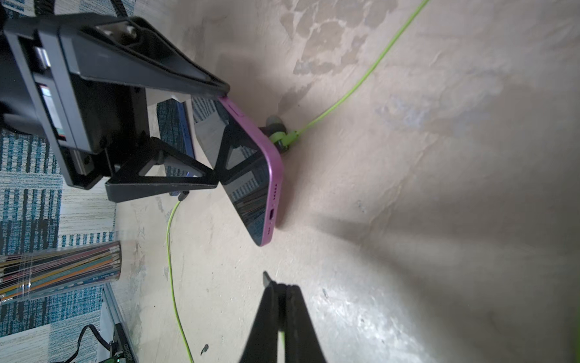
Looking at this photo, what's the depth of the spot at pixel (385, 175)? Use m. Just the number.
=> 0.113
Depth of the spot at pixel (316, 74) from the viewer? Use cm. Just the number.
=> 14.3
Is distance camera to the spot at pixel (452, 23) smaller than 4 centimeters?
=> no
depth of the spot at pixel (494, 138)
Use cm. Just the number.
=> 8.7
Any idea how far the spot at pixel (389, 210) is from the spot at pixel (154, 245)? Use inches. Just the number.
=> 14.2
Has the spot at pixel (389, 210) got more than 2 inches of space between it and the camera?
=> yes
